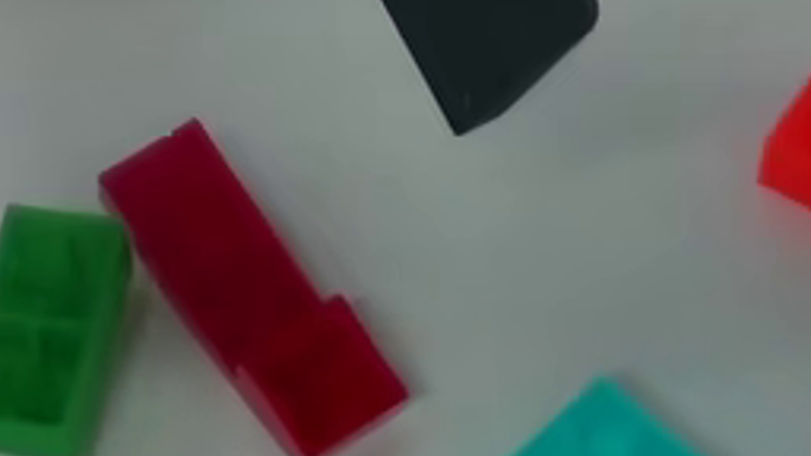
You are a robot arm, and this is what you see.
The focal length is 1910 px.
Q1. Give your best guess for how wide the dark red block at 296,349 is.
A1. About 0.6in

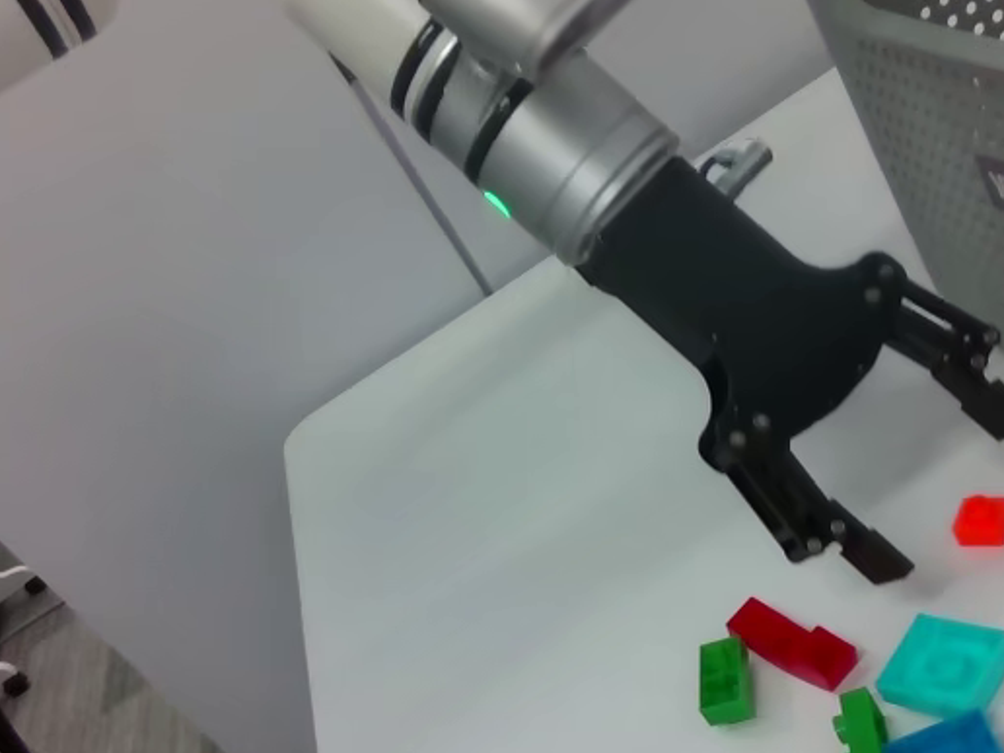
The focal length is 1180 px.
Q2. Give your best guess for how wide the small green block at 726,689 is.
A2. About 0.7in

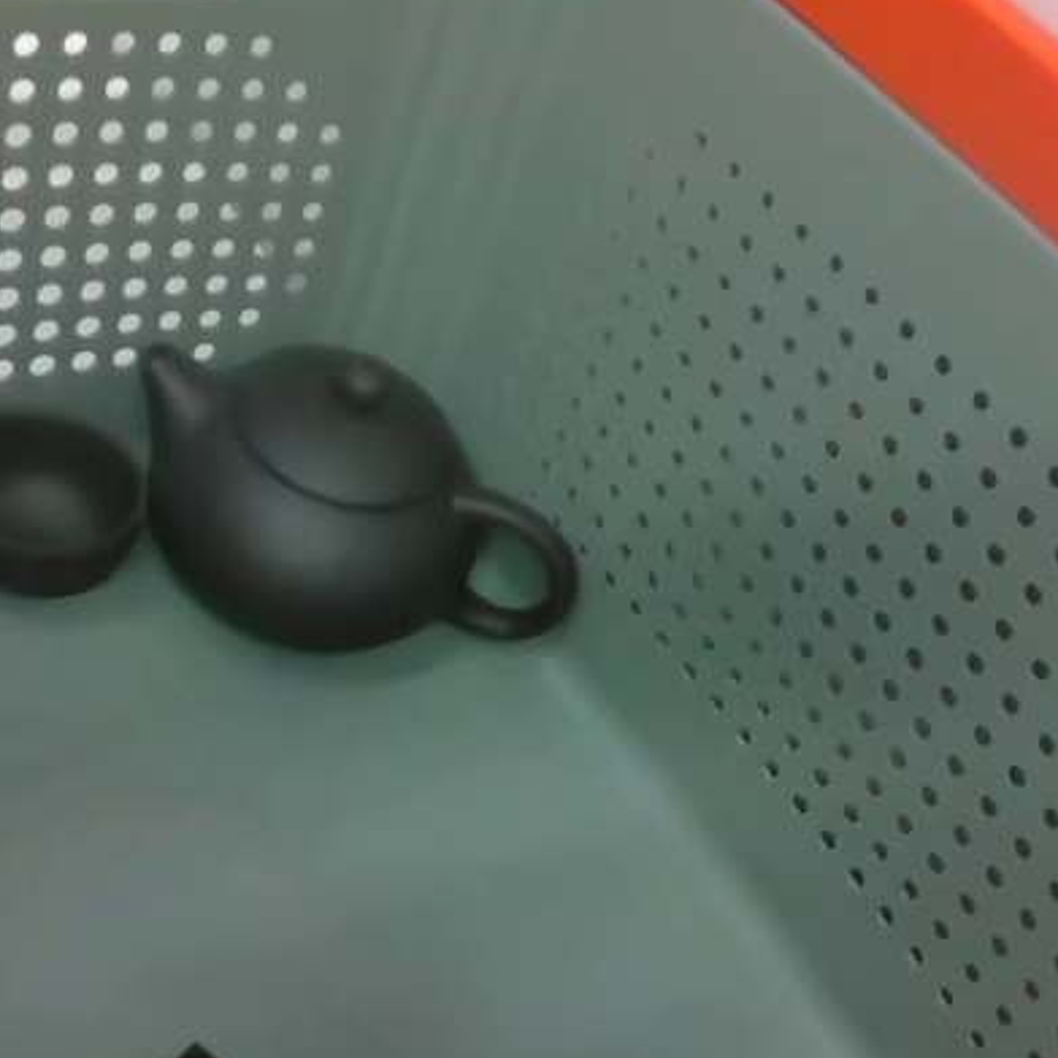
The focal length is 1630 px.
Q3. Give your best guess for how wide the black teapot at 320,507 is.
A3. About 3.3in

